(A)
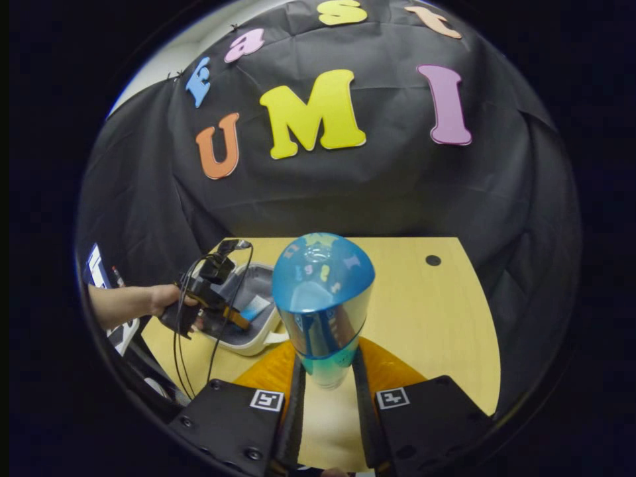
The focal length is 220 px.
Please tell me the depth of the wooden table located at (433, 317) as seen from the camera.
0.459 metres.
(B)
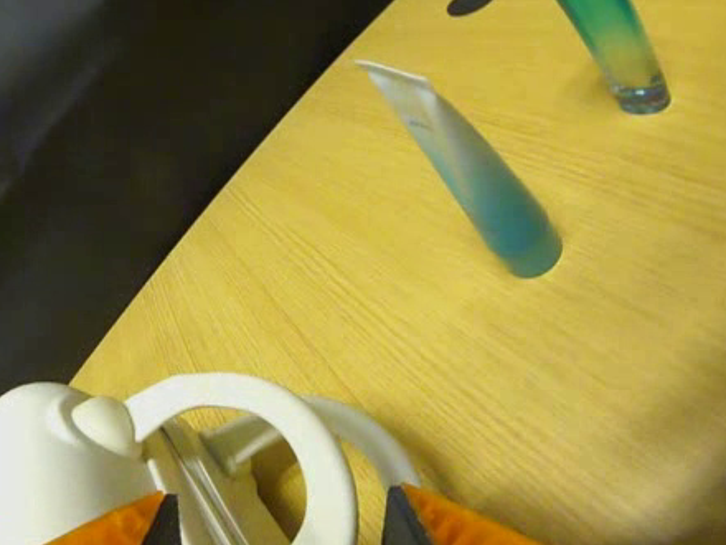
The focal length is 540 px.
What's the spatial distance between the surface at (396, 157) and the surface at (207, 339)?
0.224 metres.
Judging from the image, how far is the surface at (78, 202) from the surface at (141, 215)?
0.068 metres.
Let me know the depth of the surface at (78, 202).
0.452 metres.
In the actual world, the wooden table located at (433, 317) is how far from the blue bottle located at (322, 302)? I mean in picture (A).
0.530 metres.
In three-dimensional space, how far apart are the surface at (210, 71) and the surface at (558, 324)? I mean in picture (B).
0.421 metres.
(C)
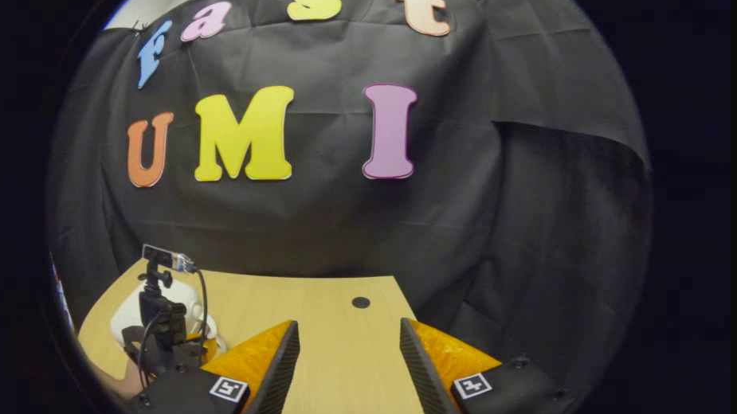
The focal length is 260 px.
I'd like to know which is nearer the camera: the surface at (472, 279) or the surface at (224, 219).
The surface at (224, 219).
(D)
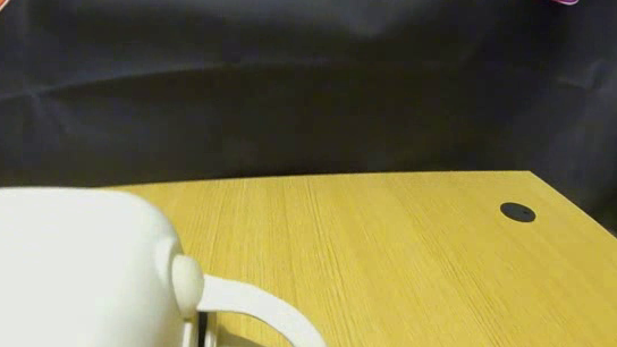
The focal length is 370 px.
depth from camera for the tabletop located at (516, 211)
0.426 metres.
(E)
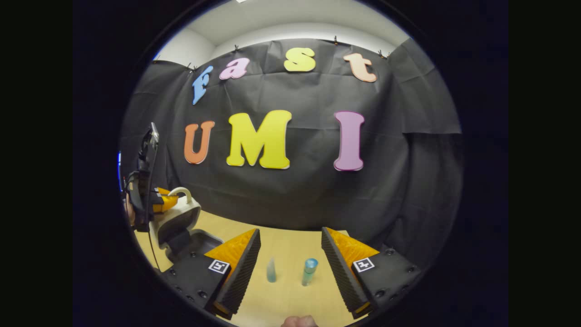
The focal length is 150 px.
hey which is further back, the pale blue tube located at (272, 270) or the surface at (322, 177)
The surface at (322, 177).
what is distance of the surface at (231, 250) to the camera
0.102 metres.
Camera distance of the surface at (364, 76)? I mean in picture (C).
0.755 metres.
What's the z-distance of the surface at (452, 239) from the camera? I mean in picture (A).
0.727 metres.
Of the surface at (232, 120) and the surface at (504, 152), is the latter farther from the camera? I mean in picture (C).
Yes.
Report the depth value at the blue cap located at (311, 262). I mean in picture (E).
0.360 metres.
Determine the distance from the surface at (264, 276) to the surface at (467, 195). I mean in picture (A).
0.785 metres.
